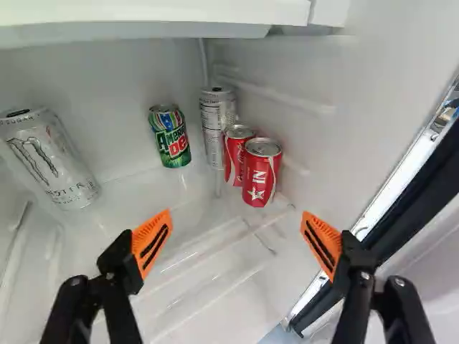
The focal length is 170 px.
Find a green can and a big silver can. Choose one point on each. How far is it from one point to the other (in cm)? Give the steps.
Green can: at (171, 136), depth ≈ 32.2 cm
Big silver can: at (49, 159), depth ≈ 22.3 cm
Difference across the image ≈ 13.9 cm
Depth difference = 32.2 − 22.3 = 9.9 cm
Straight-line distance = √(difference across the image² + depth difference²) = √(13.9² + 9.9²) = 17.1 cm
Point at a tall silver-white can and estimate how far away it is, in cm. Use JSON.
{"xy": [217, 123], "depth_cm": 30.1}
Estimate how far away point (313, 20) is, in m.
0.132
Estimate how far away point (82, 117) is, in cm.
28.1
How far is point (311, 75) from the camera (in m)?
0.188
